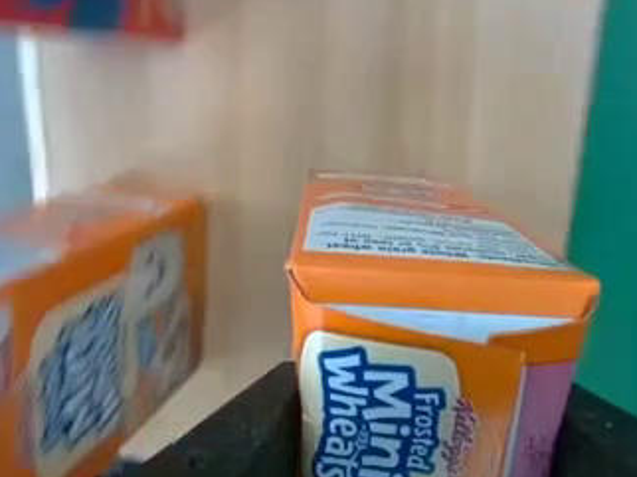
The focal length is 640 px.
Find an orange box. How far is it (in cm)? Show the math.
Position in the image: (440, 307)
Edges: (301, 400), (564, 404)
Size in the image = √((564 - 301)² + (404 - 400)²) = 263 px
Physical size ≈ 3.4 cm
Distance from the camera = focal length · physical size / size in the image = 640 · 3.4 / 263 = 8.3 cm
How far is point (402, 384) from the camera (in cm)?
8.1
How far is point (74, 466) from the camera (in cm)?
17.8
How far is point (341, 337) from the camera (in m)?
0.080
